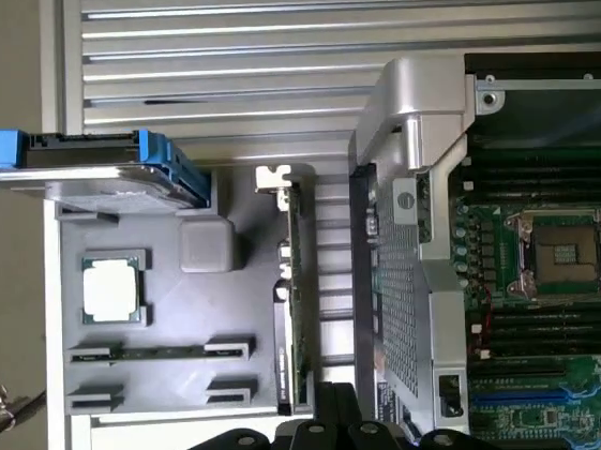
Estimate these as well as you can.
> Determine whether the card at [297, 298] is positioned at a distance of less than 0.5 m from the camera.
Yes.
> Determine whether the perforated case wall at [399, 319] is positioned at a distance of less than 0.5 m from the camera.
Yes.
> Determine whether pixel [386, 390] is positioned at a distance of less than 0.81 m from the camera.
Yes.
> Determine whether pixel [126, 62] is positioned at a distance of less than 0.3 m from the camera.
No.
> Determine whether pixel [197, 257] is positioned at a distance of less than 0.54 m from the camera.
Yes.
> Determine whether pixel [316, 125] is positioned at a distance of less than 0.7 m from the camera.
Yes.
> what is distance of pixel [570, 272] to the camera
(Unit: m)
0.349
